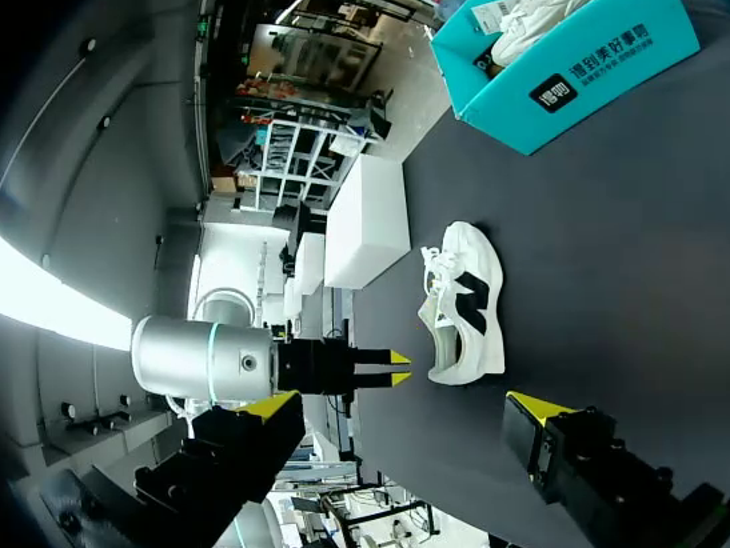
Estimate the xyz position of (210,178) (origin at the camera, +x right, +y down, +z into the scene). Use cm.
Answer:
(-294.1, -181.5, 447.1)

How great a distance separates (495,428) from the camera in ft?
1.27

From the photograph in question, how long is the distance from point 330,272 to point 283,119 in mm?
2907

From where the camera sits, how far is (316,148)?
12.221ft

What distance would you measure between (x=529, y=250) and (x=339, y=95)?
3.79 meters

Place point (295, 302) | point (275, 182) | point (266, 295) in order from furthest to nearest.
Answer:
point (275, 182) > point (266, 295) > point (295, 302)

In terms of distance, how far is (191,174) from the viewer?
3843 mm

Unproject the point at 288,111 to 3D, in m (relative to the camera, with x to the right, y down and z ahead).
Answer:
(-0.974, -1.958, 2.895)

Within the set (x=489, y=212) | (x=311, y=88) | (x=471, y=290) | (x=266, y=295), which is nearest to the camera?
(x=471, y=290)

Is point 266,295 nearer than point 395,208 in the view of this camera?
No

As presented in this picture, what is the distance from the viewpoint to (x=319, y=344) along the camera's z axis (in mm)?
340

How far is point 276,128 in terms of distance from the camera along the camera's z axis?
312.5cm

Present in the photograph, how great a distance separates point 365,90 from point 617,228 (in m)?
5.21

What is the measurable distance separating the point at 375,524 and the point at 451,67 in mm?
4029

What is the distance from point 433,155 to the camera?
66.7cm

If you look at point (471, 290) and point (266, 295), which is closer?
point (471, 290)

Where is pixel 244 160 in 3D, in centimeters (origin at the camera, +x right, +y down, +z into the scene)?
(-178.6, -165.3, 359.5)

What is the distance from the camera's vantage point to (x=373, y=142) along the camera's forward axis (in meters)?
3.29

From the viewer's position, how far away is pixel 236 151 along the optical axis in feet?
10.49

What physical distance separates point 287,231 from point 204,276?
5.622ft

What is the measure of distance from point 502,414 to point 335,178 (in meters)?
4.53

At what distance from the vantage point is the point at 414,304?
0.69m

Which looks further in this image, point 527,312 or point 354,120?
point 354,120
